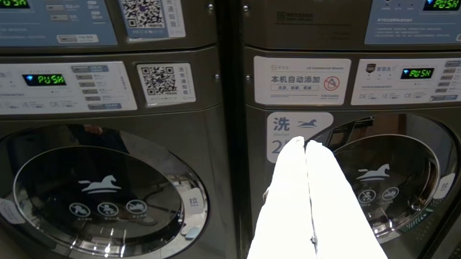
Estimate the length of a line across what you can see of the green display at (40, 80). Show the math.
True size: about 7.3 cm
Opposite edges: (24, 80), (64, 80)
Apparent size = 64 - 24 = 40 px
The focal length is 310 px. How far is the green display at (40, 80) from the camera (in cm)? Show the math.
Depth = focal length * true size / apparent size = 310 * 7.3 / 40 = 56.6 cm
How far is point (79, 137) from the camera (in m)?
0.70
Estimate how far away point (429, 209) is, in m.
1.02
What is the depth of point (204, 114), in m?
0.70
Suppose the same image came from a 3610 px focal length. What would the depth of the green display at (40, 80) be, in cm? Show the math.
Depth = focal length * true size / apparent size = 3610 * 7.3 / 40 = 658.8 cm
